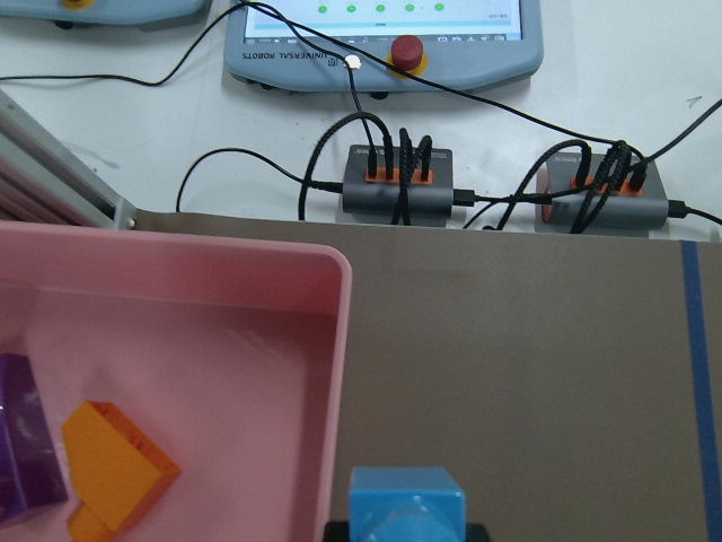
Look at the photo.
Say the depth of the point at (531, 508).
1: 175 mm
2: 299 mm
2: 299 mm
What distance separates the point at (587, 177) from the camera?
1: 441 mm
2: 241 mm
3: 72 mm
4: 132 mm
1: 441 mm
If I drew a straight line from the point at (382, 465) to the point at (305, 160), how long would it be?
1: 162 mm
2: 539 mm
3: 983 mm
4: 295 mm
4: 295 mm
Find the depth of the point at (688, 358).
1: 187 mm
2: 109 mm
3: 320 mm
3: 320 mm
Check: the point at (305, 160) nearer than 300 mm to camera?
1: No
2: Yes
1: No
